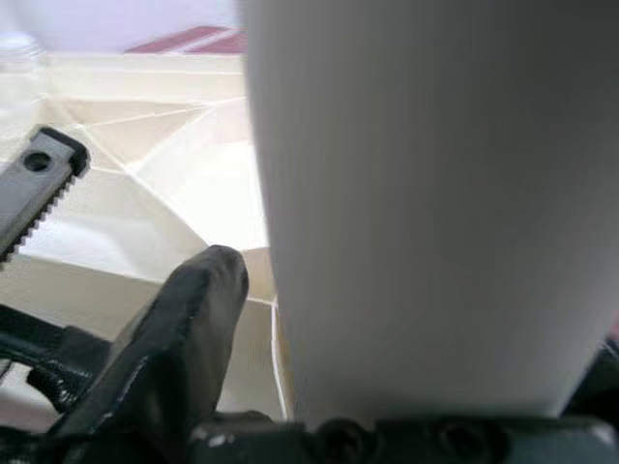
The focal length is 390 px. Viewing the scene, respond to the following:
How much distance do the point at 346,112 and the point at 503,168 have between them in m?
0.020

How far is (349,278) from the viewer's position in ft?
0.190

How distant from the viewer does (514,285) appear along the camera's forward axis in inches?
2.07

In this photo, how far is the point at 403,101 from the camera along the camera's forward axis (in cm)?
4.5

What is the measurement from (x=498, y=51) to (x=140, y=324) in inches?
2.54

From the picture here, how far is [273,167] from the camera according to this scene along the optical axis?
5.7 centimetres

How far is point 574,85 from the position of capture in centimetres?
4.3

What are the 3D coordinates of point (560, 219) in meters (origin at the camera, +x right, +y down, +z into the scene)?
(0.031, -0.001, 0.049)

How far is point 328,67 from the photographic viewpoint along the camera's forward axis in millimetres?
47

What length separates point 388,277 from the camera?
5.5 centimetres

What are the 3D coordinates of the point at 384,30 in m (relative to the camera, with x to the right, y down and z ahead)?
(0.008, -0.021, 0.042)

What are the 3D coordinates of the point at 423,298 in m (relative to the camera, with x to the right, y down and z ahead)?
(0.016, 0.010, 0.055)

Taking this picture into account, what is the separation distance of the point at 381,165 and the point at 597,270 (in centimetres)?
3.3

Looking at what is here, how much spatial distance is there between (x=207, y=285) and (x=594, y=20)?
69mm

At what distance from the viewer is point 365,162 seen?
5.0 cm

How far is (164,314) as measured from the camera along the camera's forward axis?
0.066 m
